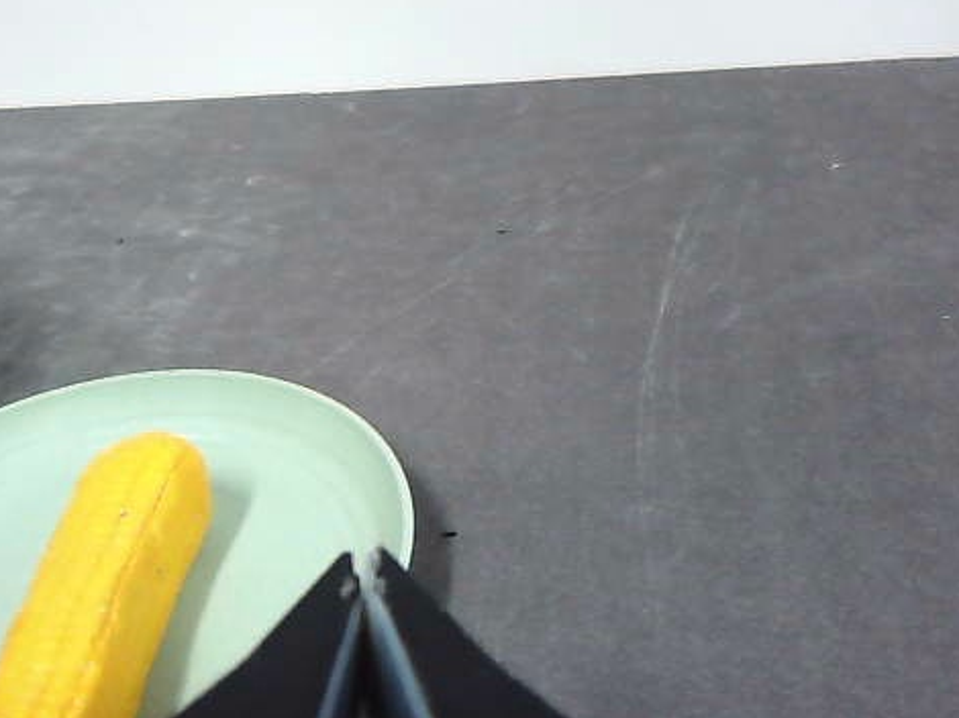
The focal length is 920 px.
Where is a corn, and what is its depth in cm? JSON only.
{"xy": [66, 690], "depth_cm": 22.8}
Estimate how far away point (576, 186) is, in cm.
55.2
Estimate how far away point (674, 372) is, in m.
0.38
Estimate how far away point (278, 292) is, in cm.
47.7
